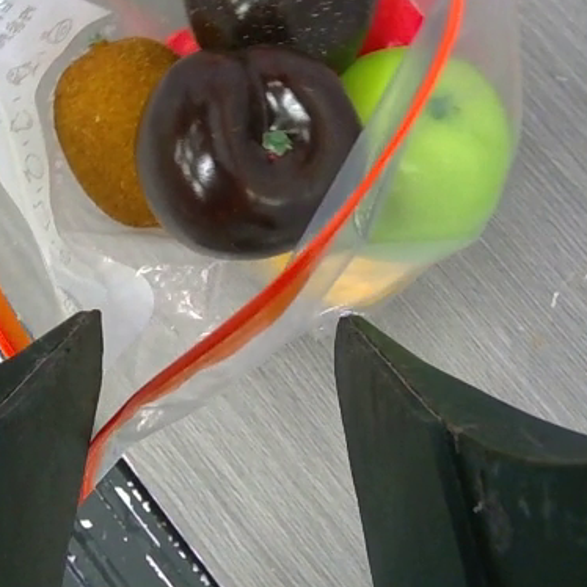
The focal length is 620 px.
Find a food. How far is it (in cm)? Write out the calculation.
Pixel: (250, 132)
Edge pixels: (184, 241), (292, 50)
Size in the image = √((292 − 184)² + (241 − 50)²) = 219 px
Real size ≈ 6.0 cm
Depth = focal length × real size / size in the image = 620 × 6.0 / 219 = 17.0 cm
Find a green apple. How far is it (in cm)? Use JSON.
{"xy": [448, 181], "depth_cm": 20.8}
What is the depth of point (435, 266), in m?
0.32
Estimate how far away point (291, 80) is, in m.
0.16
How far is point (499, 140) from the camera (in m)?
0.22
